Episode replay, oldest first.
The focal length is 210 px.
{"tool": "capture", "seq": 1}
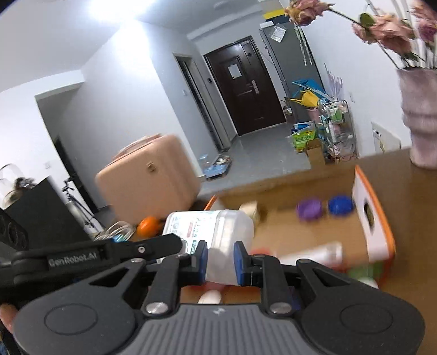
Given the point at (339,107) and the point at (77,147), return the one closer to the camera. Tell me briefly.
The point at (339,107) is closer to the camera.
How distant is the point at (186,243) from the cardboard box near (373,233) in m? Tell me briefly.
That's roughly 0.26 meters.
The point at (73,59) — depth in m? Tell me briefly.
It's about 2.28 meters away.
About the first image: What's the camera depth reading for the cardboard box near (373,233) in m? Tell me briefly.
It's 0.24 meters away.
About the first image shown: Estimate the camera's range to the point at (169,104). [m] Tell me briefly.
Approximately 2.68 meters.
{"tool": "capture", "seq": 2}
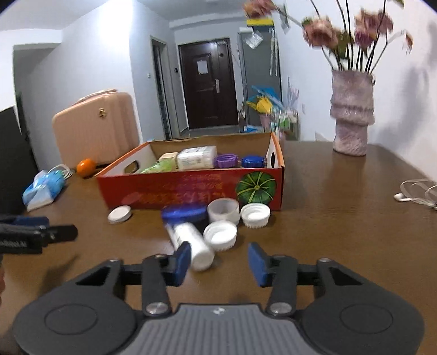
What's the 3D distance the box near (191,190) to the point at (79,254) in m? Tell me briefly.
About 0.20 meters.
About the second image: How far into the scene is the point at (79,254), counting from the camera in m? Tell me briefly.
0.26 meters or so.
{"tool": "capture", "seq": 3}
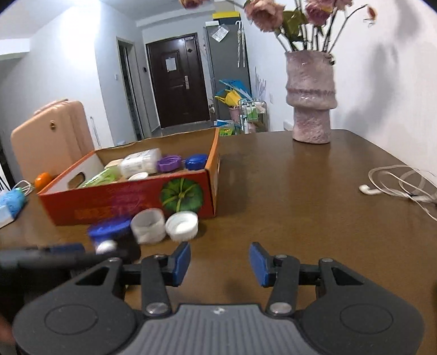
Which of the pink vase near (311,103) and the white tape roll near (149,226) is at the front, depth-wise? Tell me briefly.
Closer: the white tape roll
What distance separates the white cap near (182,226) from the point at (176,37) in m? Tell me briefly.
Just about 4.88 meters.
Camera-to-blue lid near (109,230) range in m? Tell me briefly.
0.23 meters or so.
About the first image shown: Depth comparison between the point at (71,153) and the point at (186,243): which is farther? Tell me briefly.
The point at (71,153), I'd say.
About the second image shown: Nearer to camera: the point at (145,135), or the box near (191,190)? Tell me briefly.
The nearer one is the box near (191,190).
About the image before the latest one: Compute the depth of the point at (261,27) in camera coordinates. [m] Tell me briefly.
2.49 meters.
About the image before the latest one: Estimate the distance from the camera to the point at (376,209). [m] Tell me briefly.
Approximately 0.28 meters.
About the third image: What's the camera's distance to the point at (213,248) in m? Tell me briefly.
Around 0.23 meters.
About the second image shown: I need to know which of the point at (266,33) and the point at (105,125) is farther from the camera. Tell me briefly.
The point at (266,33) lies farther out.
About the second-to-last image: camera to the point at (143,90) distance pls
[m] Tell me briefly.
About 2.85 meters.
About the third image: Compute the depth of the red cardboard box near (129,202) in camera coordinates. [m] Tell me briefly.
0.27 meters from the camera.
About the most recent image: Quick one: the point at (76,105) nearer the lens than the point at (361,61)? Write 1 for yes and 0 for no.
0
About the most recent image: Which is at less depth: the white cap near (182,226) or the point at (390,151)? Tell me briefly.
It's the white cap near (182,226).
